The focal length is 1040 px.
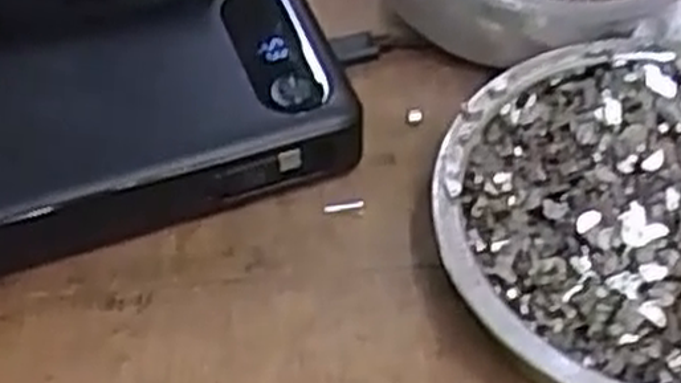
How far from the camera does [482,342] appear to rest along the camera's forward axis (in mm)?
273

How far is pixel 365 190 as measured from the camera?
1.014ft

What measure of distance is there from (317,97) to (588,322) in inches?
3.90

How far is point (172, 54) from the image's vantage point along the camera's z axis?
0.31m

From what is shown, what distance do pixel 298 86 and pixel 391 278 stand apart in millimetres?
62

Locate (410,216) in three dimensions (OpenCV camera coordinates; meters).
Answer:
(0.020, 0.007, 0.302)

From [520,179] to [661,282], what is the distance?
0.05 metres

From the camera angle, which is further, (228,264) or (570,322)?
(228,264)

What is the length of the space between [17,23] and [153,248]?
0.09m

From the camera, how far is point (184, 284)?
29.0 centimetres

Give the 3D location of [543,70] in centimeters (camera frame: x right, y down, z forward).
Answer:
(6.0, -3.5, 30.3)

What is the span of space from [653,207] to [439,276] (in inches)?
2.36

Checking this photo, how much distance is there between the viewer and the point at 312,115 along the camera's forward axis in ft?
0.97

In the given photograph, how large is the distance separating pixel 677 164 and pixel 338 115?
0.09m

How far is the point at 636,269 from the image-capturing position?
26.1 cm

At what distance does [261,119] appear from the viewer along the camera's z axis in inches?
11.62

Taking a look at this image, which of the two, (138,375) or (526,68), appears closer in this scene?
(138,375)

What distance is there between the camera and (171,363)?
0.27 meters

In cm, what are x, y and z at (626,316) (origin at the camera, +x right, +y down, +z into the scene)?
(7.1, 3.1, 25.7)

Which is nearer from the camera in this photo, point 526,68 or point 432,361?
point 432,361

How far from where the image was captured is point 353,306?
0.932ft
